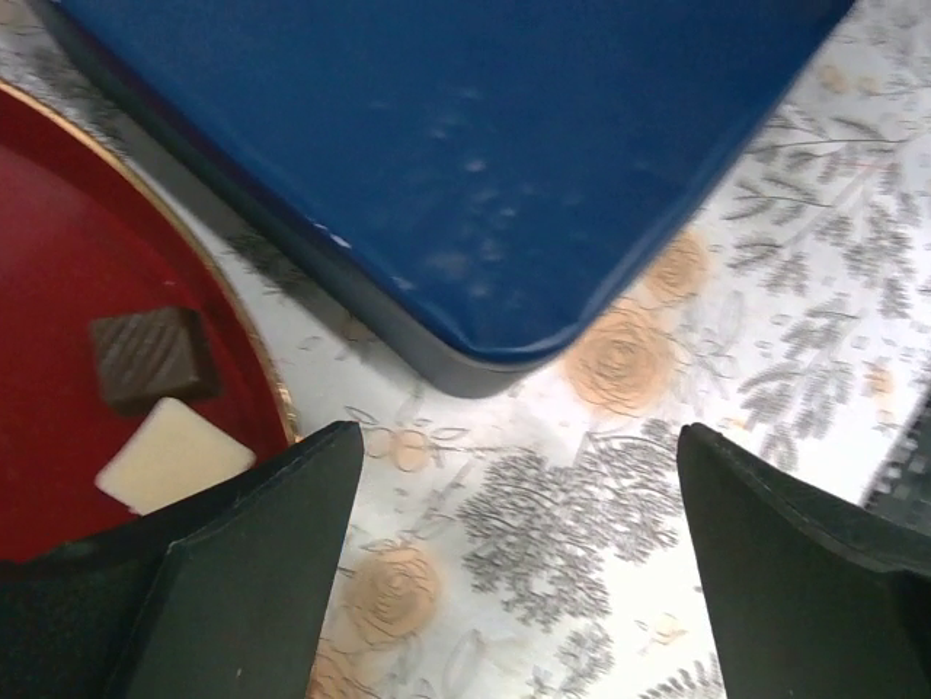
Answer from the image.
Q1. Measuring in pixels up from the bottom edge of the photo, is the chocolate at 152,348 at a lesser height than the cream square at 181,455?
A1. no

Q2. If this photo were rotated 360 degrees, which side would the cream square at 181,455 be on, left or right?
A2. left

Q3. Which way should the gripper drift, right or left, to steer clear of the chocolate at 152,348?
A3. right

Q4. Suppose the chocolate at 152,348 and a cup placed at the exact middle of the image trade positions. Which way does the chocolate at 152,348 travel, left or right?
A4. right

Q5. If the photo is trimmed a little at a time from the top, which of the chocolate at 152,348 or the cream square at 181,455 gets cut off first?
A5. the chocolate

